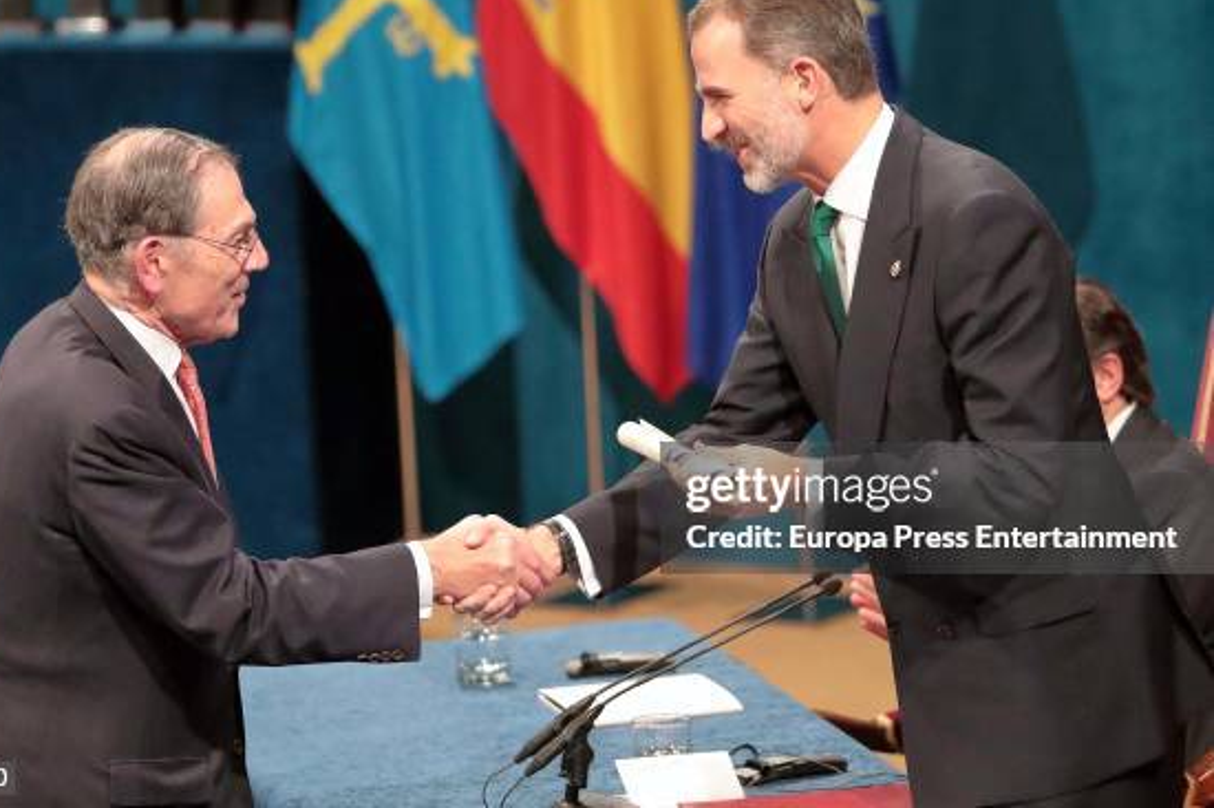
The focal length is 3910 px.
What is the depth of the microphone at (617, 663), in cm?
726.2
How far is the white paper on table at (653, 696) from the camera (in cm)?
647.7
